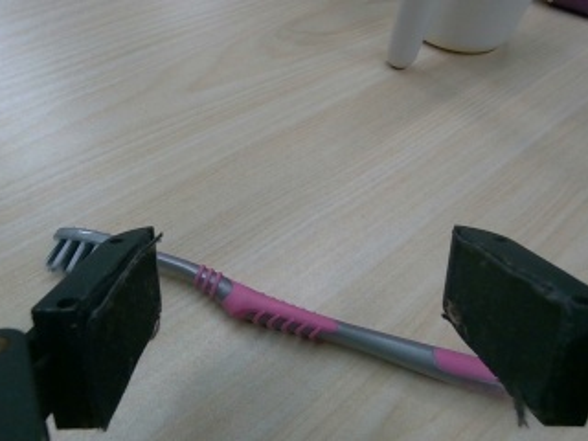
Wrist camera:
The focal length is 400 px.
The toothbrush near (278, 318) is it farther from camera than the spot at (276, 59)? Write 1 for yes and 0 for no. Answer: 0
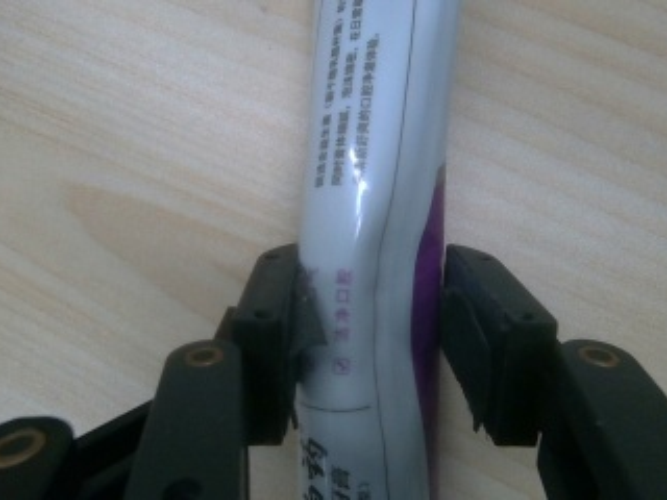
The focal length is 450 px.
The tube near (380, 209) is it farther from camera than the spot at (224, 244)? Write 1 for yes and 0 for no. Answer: 0
